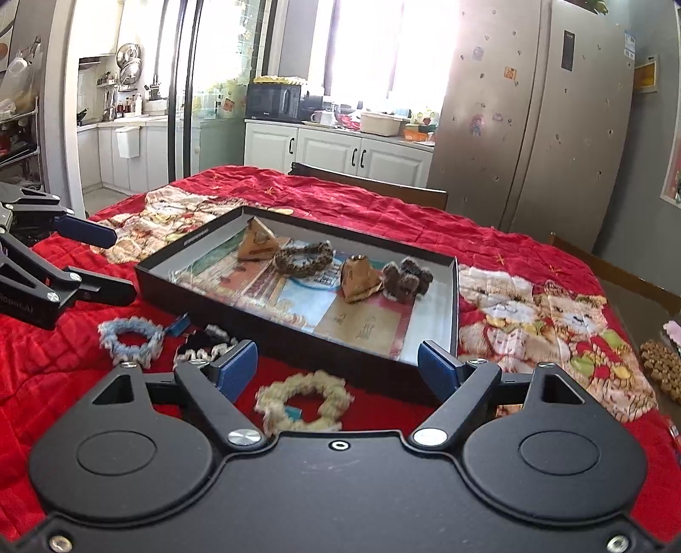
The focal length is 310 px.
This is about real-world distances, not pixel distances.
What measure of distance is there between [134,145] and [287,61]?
1.602 meters

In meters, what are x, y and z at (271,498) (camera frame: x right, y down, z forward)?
(-0.011, 0.037, 0.040)

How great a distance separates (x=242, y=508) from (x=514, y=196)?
5.031 ft

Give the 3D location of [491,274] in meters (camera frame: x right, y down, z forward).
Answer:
(0.231, 0.010, 0.438)

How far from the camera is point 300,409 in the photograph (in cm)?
21.6

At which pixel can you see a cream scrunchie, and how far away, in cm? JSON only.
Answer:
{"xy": [304, 400], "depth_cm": 22.6}

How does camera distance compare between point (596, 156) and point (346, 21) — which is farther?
point (346, 21)

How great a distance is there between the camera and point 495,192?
4.307ft

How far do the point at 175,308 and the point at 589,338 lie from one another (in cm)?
50.9

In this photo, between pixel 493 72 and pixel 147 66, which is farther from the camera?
pixel 147 66

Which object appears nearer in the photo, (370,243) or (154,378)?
(154,378)

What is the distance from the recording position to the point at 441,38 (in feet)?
5.605

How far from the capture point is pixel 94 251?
14.48 inches

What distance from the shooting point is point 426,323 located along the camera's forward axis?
320 mm

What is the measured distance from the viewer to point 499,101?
113.2 cm

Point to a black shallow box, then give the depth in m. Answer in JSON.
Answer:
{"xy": [454, 306], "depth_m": 0.311}

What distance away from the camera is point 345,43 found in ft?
6.602

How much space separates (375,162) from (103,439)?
195.3 cm

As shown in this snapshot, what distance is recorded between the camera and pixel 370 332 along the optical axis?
11.89 inches
